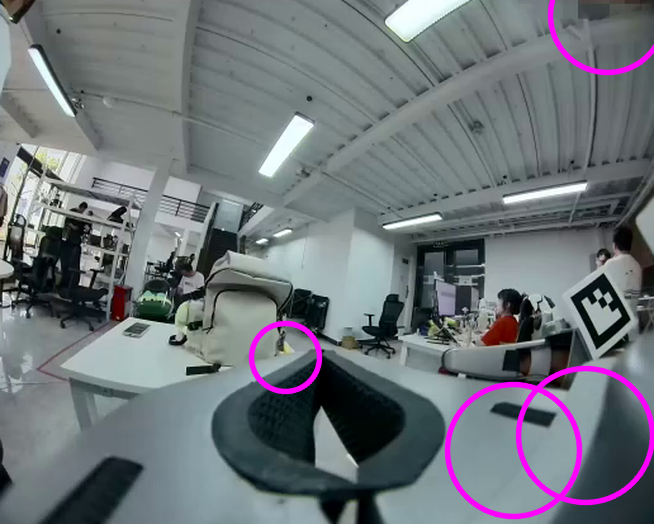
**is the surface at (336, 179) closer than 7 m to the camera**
yes

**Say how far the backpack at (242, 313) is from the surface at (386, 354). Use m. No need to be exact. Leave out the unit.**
3.3

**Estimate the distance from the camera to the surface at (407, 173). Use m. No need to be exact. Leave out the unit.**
2.6

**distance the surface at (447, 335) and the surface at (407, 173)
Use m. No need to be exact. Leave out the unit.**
2.3

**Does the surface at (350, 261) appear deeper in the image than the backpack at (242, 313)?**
yes

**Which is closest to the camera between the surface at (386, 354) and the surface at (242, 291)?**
surface at (242, 291)

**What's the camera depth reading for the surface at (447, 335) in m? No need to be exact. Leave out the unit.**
1.4

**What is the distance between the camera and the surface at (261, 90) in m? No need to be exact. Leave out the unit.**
1.5

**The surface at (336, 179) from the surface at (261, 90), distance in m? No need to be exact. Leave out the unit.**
1.8

